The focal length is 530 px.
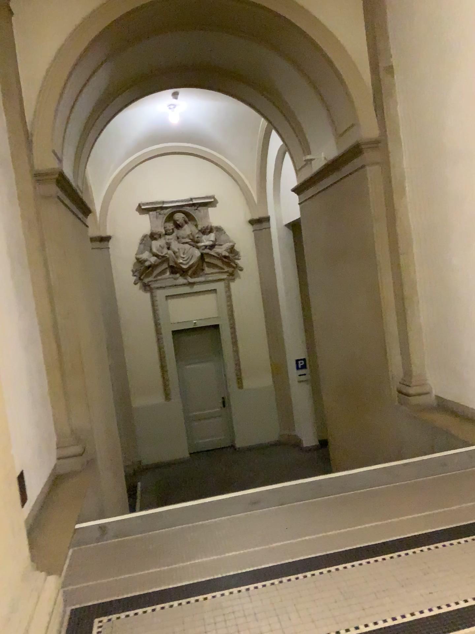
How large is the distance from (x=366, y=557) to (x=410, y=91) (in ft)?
12.3

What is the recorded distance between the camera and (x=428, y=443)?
15.6ft

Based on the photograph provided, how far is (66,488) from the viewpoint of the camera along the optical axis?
13.5 feet

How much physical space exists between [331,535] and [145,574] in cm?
99

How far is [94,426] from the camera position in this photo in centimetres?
484

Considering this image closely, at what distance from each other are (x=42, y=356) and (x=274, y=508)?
7.46 feet

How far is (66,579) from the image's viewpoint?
107 inches

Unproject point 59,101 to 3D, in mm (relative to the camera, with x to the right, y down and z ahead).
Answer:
(-1580, -1859, 4691)

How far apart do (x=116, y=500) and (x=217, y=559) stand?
228 cm

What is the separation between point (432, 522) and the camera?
2.80m

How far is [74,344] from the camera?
15.6 feet

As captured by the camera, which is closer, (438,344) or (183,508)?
(183,508)

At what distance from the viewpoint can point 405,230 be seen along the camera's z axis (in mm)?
4891

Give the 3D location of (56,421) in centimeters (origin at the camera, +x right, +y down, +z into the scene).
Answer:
(-154, 95, 450)

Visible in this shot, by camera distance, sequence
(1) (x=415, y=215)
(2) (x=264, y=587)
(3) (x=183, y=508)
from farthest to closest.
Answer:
(1) (x=415, y=215) > (3) (x=183, y=508) > (2) (x=264, y=587)

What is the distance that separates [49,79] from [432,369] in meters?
4.36

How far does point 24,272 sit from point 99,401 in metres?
1.53

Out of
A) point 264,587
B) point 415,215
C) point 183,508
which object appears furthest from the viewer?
point 415,215

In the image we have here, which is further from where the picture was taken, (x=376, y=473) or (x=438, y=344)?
(x=438, y=344)

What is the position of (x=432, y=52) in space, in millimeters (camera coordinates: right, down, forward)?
(1555, -2040, 4160)

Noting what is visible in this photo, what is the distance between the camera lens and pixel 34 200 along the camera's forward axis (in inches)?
175

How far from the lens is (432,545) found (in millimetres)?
2613

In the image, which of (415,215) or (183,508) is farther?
(415,215)
